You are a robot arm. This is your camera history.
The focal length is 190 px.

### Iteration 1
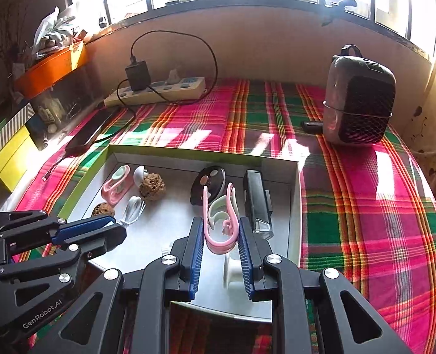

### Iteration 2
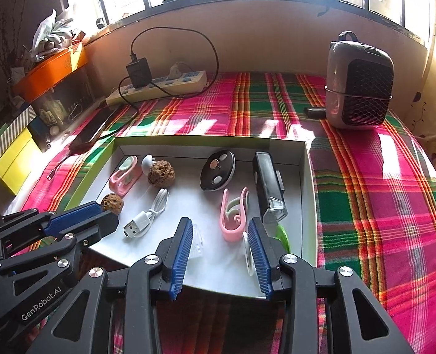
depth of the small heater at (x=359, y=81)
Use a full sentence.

Measured from the camera, the small heater at (x=359, y=81) is 0.170m away.

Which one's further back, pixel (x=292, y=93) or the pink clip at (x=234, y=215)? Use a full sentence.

Between pixel (x=292, y=93) and the pink clip at (x=234, y=215), the one lying at greater depth is pixel (x=292, y=93).

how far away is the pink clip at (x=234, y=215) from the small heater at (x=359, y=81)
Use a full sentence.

The Euclidean distance from the small heater at (x=359, y=81) to the pink clip at (x=234, y=215) measures 0.227m.

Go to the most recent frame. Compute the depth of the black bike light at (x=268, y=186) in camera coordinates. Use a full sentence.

The z-distance from the camera to the black bike light at (x=268, y=186) is 0.156m.

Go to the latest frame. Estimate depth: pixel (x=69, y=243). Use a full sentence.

The z-distance from the camera to pixel (x=69, y=243) is 0.086m.

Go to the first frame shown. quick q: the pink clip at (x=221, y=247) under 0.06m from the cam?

No.

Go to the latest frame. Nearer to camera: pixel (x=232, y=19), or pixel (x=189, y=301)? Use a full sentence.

Out of pixel (x=232, y=19) and pixel (x=189, y=301), closest to the camera is pixel (x=189, y=301).

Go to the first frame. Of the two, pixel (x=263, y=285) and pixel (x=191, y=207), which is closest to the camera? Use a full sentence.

From the camera's viewpoint, the closer of pixel (x=263, y=285) and pixel (x=191, y=207) is pixel (x=263, y=285).

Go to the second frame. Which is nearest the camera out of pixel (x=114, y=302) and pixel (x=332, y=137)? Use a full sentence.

Looking at pixel (x=114, y=302) and pixel (x=332, y=137), what sits nearer the lens is pixel (x=114, y=302).

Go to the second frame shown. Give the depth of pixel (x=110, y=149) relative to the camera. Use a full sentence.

Pixel (x=110, y=149) sits 0.226m from the camera.

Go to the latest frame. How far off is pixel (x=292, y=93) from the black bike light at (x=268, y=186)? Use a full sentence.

As the crow flies, the black bike light at (x=268, y=186) to pixel (x=292, y=93) is 0.264m.

